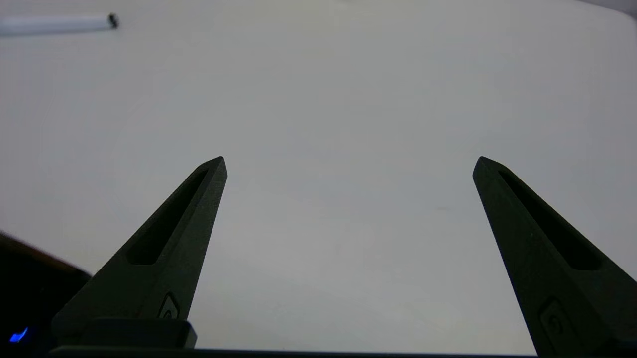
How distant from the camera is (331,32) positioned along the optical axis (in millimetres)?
413

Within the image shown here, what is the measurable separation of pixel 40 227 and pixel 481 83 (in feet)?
1.51

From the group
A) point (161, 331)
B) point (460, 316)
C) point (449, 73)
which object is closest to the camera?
point (161, 331)

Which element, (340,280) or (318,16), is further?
(318,16)

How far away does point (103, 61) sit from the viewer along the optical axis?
1.157 feet

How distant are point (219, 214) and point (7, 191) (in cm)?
17.6

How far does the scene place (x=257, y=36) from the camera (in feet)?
1.30

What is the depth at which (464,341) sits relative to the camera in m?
0.24

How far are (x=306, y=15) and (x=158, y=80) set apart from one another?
0.689ft

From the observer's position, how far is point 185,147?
0.31 meters

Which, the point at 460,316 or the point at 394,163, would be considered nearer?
the point at 460,316

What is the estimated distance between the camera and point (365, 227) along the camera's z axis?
27.8 centimetres

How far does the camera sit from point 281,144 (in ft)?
1.04

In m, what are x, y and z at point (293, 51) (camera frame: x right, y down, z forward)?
(-0.031, -0.157, 0.389)

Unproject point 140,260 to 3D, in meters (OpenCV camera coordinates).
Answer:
(-0.046, 0.021, 0.082)

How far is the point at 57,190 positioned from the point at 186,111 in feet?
0.43

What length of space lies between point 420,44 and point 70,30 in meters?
0.42

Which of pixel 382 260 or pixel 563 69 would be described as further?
pixel 563 69

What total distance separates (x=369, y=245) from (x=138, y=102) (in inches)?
10.65

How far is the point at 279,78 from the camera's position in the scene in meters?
0.36

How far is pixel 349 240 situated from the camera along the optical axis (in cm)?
27.1

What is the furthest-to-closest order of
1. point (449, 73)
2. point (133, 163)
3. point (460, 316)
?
1. point (449, 73)
2. point (133, 163)
3. point (460, 316)

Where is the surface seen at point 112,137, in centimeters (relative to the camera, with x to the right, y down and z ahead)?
(-19.6, -4.1, 30.3)
